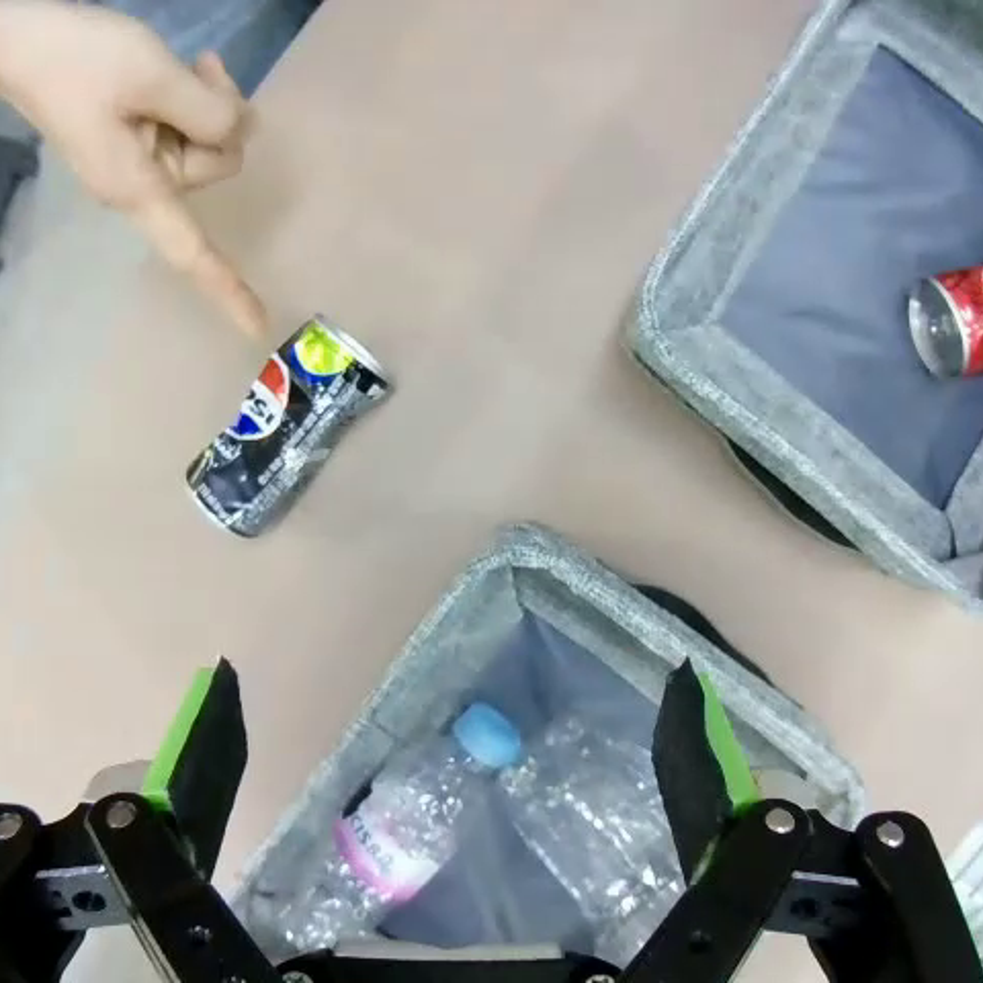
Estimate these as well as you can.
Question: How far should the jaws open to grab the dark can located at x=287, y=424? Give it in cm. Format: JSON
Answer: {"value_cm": 5.2}

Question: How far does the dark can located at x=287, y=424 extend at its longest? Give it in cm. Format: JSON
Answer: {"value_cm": 11.6}

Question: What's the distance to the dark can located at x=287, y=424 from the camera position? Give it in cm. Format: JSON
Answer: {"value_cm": 36.3}

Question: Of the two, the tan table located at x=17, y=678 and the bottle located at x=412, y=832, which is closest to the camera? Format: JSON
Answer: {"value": "bottle"}

